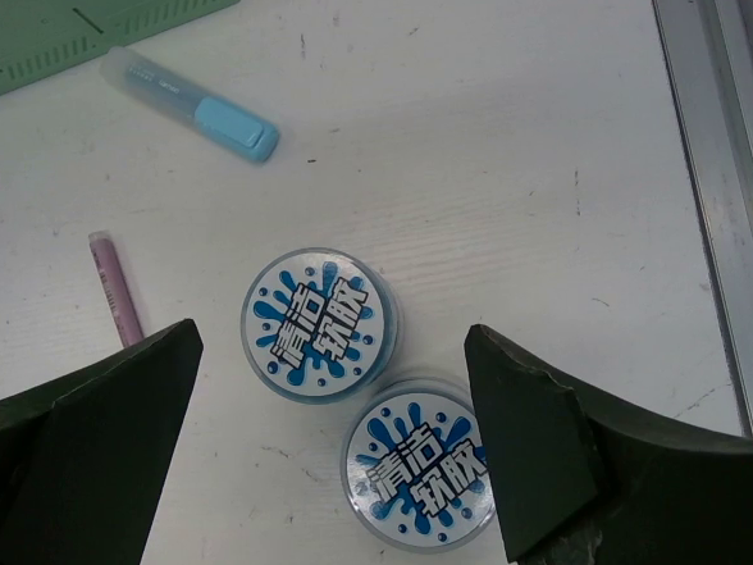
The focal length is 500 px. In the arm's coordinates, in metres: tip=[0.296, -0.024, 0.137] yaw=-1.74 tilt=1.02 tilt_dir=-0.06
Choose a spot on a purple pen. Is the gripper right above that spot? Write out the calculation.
Purple pen: pixel (103, 250)
Going straight down, the gripper lands at: (358, 338)
Error right in the image ≈ -0.160 m
Error up in the image ≈ 0.049 m
Image right, in the arm's axes = (cos(yaw), sin(yaw)) = (cos(-1.74), sin(-1.74)) = (-0.168, -0.986)
Image up, in the arm's axes = (-sin(yaw), cos(yaw)) = (0.986, -0.168)
Move = error right · image right + error up · image up = -0.160 · (-0.168, -0.986) + 0.049 · (0.986, -0.168) = (0.075, 0.150) m
New position = tip + move = (0.296, -0.024) + (0.075, 0.150) = (0.371, 0.126) m
Distance to move = √(0.075² + 0.150²) = 0.168 m
Lined up (within 0.02 m)? 0.168 ≥ 0.02, so no
